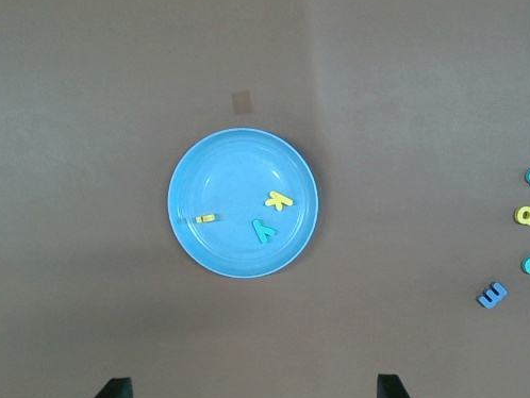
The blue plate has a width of 19.8 cm.
